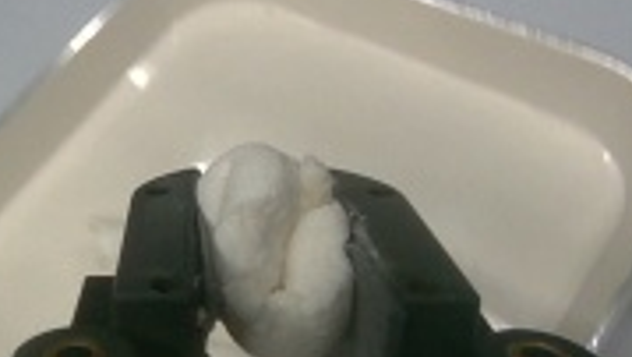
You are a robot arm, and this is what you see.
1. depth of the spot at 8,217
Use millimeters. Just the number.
202
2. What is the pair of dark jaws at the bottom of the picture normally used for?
Gripping and holding objects
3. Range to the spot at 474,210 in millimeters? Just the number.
188
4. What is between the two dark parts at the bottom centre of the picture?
It is a lumpy, soft-looking white object with a crease in it.
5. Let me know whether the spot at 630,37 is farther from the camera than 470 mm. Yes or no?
No
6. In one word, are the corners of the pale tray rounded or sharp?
Rounded
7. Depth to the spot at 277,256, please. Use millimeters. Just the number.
94
